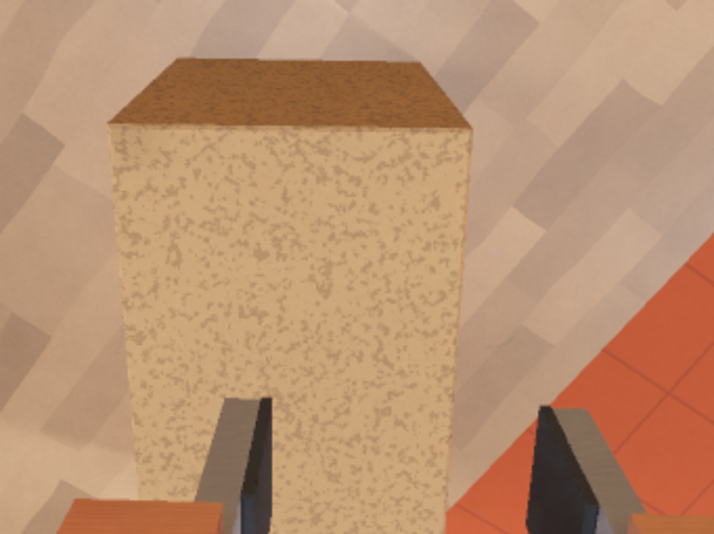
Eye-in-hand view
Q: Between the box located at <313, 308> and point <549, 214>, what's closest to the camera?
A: the box located at <313, 308>
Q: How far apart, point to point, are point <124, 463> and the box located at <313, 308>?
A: 15.5 cm
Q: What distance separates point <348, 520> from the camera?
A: 20.9 cm
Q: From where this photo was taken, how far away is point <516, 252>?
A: 29.5 cm
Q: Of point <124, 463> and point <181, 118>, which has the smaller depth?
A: point <181, 118>
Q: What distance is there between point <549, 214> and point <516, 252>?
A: 1.6 cm
